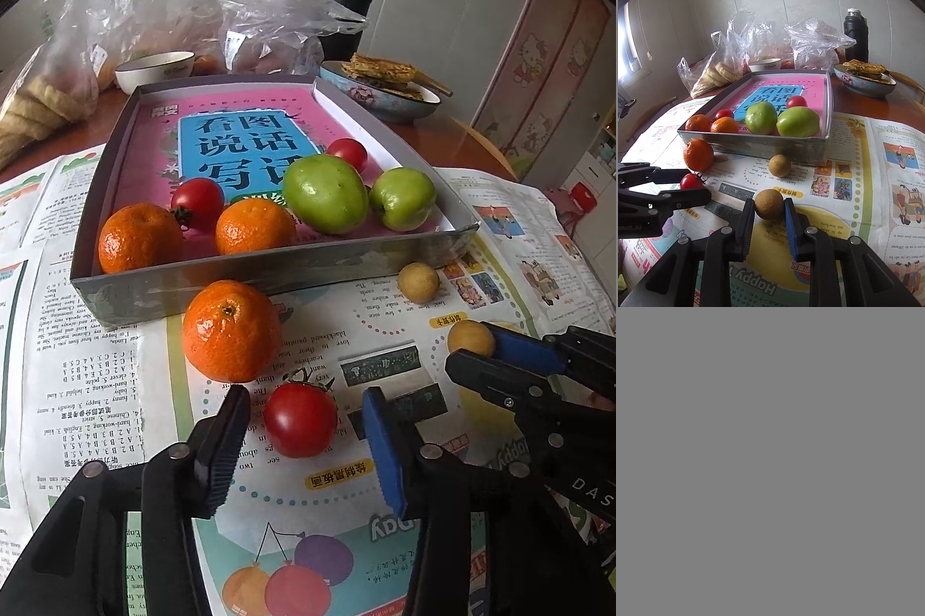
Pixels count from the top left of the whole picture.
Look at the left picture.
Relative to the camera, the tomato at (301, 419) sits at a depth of 10.3 centimeters.
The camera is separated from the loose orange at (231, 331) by 10.3 centimeters.
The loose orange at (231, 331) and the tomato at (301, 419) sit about 4.0 centimeters from each other.
